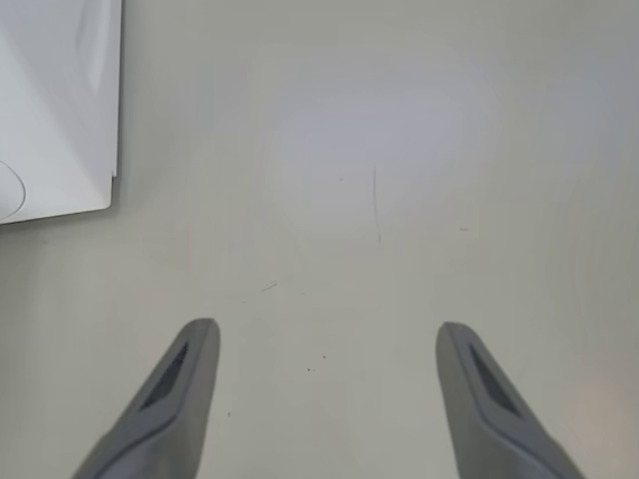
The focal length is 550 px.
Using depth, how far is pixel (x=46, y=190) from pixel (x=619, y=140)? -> About 49.8cm apart.
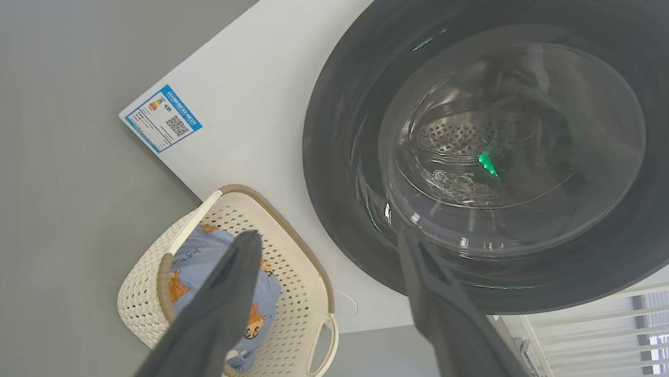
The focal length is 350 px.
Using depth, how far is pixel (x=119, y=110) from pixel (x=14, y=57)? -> About 13.3cm apart.
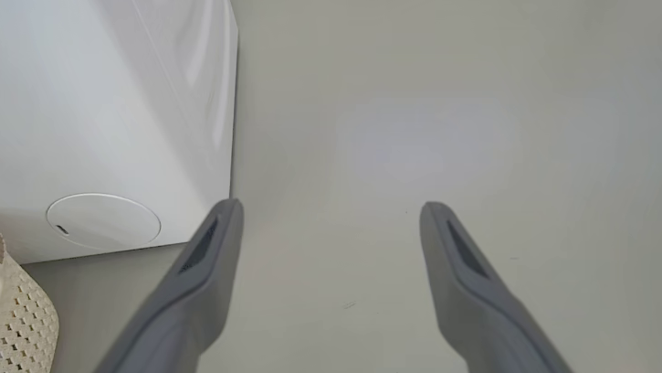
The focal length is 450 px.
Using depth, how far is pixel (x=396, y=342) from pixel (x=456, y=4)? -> About 56.5cm apart.
